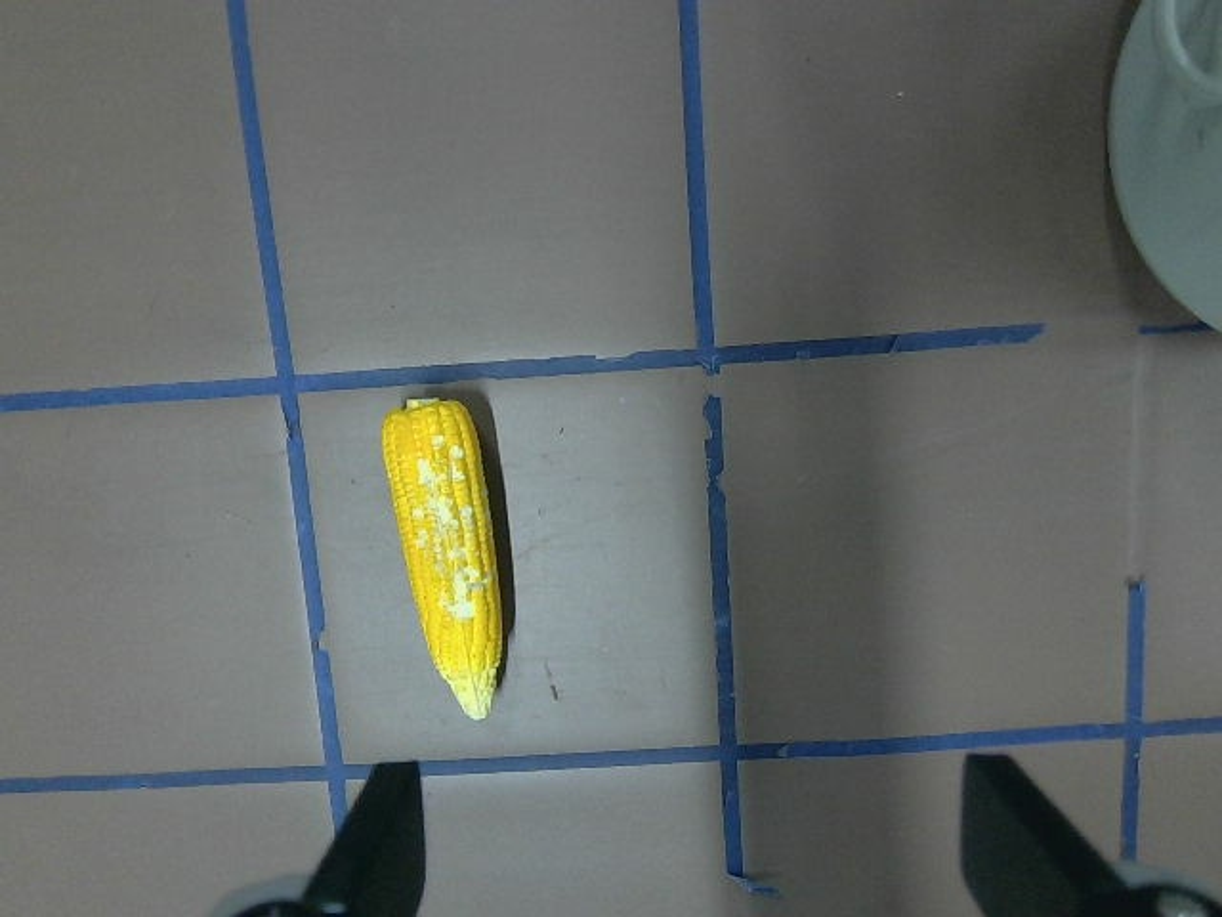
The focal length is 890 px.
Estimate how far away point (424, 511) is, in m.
0.463
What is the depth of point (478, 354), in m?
0.494
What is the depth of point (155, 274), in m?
0.487
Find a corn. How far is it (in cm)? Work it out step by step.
Pixel: (430, 447)
Opposite edges: (422, 400), (478, 718)
Span in pixels = sqrt((478 - 422)**2 + (718 - 400)**2) = 323 px
Actual span ~ 18.2 cm
Distance from the camera = focal length * actual span / span in pixels = 890 * 18.2 / 323 = 50.1 cm
